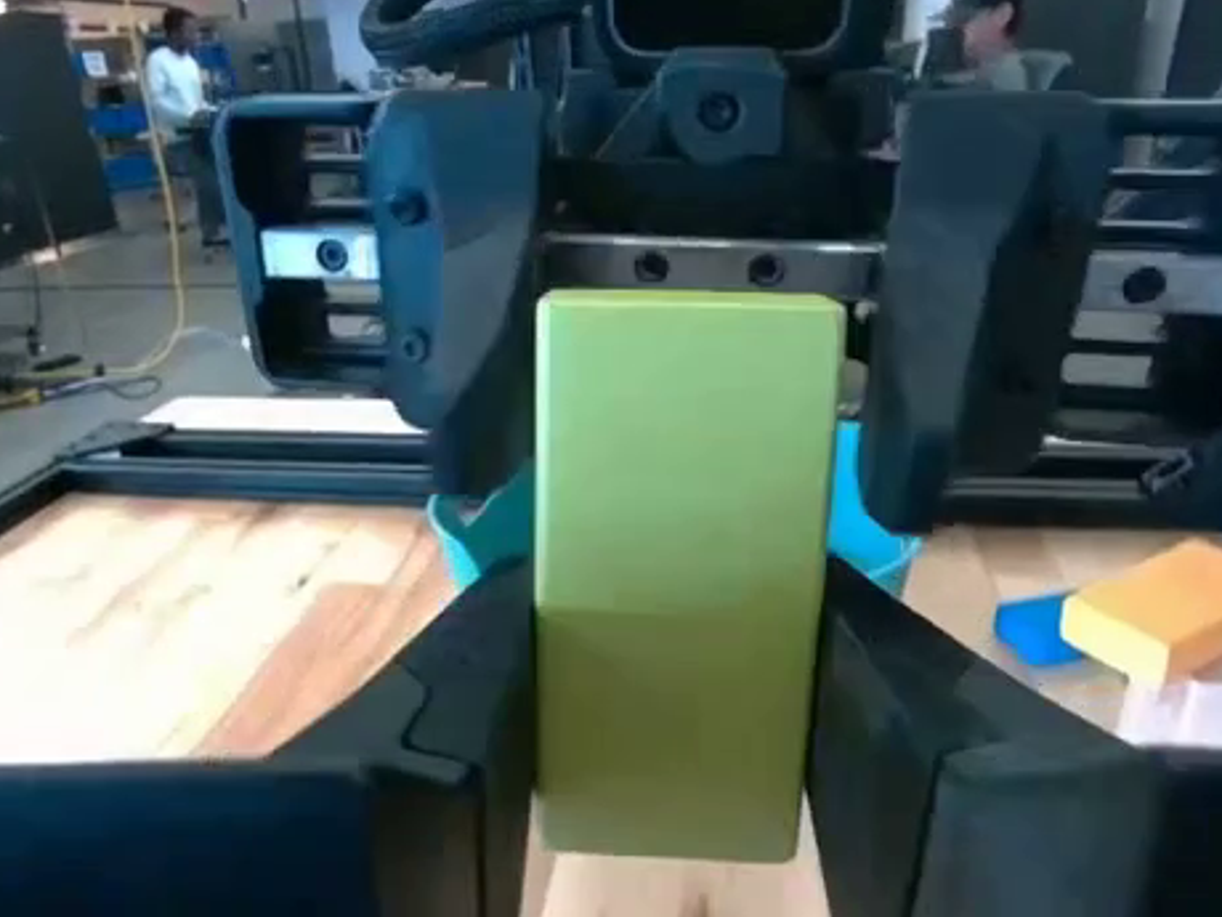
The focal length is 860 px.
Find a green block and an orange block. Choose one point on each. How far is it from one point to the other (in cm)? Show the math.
Green block: at (686, 376), depth: about 8.2 cm
Orange block: at (1170, 615), depth: about 23.2 cm
Offset in the image plane: about 16.0 cm
Depth offset = 23.2 - 8.2 = 15.0 cm
Distance = sqrt(offset in the image plane^2 + depth offset^2) = sqrt(16.0^2 + 15.0^2) = 21.9 cm
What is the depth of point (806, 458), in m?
0.083
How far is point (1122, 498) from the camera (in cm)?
47.0
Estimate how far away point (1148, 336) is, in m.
0.149
